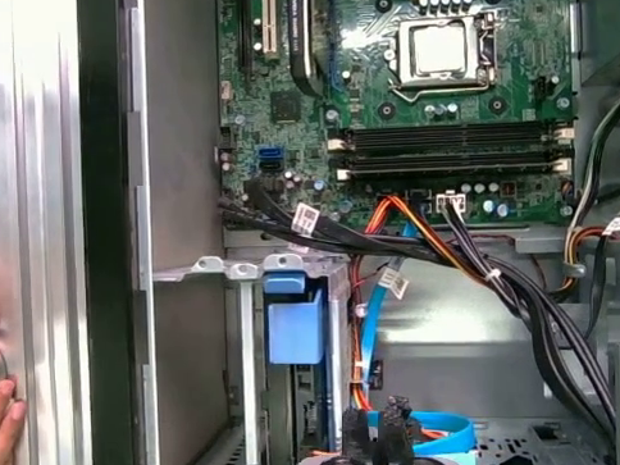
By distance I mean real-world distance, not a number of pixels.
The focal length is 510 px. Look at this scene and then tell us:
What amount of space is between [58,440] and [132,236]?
0.951 feet

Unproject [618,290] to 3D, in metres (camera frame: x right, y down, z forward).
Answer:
(0.170, 0.032, 0.267)

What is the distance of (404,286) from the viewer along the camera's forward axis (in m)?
0.304

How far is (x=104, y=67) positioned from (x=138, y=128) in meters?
0.028

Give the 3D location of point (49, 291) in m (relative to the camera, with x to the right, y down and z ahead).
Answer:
(-0.208, 0.047, 0.417)

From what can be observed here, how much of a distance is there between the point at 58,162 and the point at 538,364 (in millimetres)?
376

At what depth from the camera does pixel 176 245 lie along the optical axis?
297 mm

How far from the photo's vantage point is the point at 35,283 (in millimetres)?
419

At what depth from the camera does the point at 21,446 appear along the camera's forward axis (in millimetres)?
418

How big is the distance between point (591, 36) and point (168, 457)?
1.179 ft

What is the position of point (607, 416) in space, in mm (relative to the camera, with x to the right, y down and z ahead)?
(139, 86, 226)

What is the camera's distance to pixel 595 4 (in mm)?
308

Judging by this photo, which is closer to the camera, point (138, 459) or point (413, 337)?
point (138, 459)

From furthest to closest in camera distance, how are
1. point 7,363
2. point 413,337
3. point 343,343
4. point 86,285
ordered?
point 7,363, point 413,337, point 343,343, point 86,285

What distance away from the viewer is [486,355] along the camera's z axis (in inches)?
13.98

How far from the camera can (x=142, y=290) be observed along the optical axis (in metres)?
0.219

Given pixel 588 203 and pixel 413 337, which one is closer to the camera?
pixel 588 203

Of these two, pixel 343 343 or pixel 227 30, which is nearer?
pixel 343 343

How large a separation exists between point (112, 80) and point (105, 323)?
0.101 m

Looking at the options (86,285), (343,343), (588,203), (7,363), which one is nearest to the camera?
(86,285)

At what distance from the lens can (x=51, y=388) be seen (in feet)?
1.372

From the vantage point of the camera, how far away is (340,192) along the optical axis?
0.354 metres

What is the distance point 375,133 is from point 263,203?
95mm
